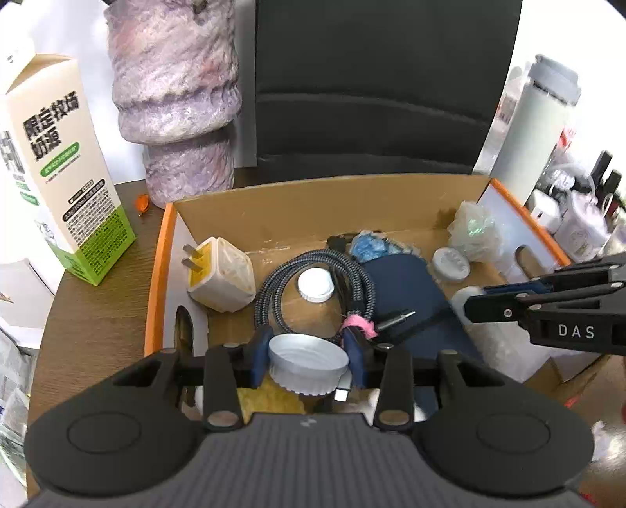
How much is the distance from point <213, 299> to the cardboard box at <313, 203>? -> I'd say 11.4 cm.
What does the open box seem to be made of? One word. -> Cardboard
What is the depth value of the cardboard box at <313, 203>? -> Approximately 24.4 cm.
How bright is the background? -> The background is very bright and partly washed out.
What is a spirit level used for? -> A spirit level is used to check whether a surface is horizontal or vertical.
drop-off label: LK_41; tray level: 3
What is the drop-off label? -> The drop-off label is LK_41.
Give me the range from the camera to point <94, 268>. -> That's 21.7 cm.
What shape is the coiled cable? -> The cable is wound into a round loop.
Straight-line distance, point <322, 217> to point <108, 310>? -> Best guess: 21.2 cm.
